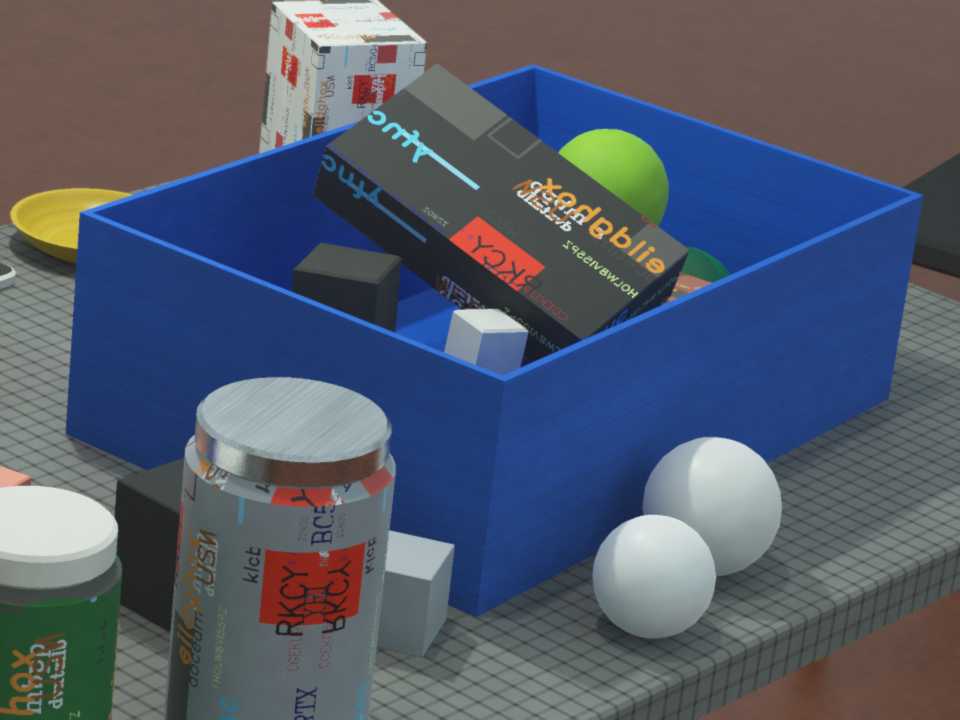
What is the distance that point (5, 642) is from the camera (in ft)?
4.321

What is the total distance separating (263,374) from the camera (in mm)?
1590

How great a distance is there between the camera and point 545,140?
1.928 meters

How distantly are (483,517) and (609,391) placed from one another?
0.098 m

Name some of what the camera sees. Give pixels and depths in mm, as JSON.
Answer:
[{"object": "box", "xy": [496, 215], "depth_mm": 1664}, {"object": "cube", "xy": [487, 339], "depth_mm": 1619}]

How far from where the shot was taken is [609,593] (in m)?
1.526

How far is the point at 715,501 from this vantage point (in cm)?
157.4

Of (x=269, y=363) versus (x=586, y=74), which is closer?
(x=269, y=363)

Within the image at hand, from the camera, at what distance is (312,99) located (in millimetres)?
1934

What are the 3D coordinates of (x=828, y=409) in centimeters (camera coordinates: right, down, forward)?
(18.6, 2.6, 178.1)

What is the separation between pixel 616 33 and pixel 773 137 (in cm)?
45.9

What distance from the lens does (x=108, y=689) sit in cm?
135.5

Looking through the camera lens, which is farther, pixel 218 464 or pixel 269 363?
pixel 269 363

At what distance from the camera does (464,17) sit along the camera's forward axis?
5.065 m

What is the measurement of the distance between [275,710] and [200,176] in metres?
0.404

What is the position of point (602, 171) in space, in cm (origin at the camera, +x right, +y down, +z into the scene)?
(6.4, -9.9, 175.3)

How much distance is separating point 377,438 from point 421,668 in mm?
174
